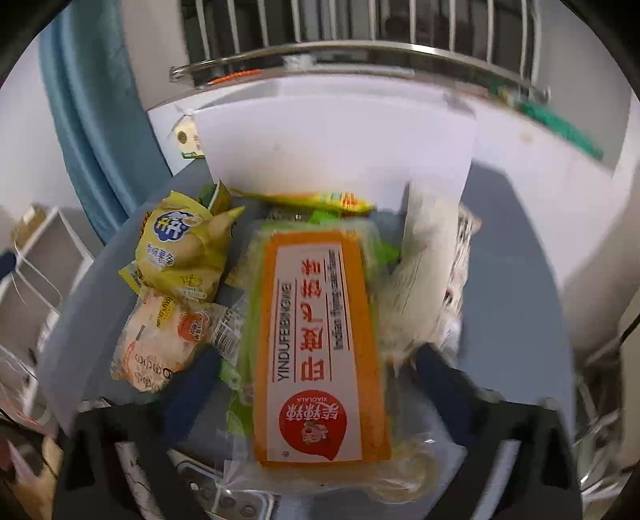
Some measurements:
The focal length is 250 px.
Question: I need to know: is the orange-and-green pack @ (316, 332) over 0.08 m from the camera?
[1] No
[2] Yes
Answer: [2]

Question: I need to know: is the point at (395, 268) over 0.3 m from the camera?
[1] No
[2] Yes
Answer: [1]

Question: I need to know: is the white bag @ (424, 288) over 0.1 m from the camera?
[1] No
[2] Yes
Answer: [2]

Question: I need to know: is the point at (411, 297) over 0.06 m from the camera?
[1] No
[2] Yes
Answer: [2]

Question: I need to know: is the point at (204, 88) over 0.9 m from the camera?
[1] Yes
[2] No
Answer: [2]

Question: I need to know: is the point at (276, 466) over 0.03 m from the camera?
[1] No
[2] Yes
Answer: [2]

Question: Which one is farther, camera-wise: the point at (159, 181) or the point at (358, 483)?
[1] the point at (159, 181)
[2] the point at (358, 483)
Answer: [1]

